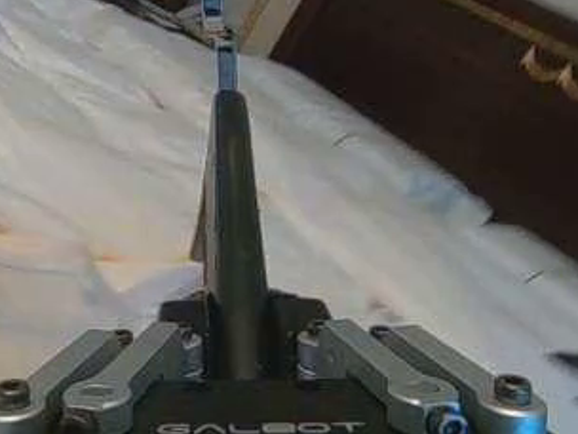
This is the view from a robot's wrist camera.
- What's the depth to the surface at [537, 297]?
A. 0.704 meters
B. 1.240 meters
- B
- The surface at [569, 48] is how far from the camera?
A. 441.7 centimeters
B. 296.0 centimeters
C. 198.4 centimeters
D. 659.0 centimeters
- C
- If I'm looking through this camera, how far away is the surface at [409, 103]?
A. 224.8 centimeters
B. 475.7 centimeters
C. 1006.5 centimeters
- A
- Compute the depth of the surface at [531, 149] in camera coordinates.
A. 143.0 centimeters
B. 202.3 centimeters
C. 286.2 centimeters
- B
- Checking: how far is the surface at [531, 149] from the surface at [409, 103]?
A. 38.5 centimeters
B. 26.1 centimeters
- A
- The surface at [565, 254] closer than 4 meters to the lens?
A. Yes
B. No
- A
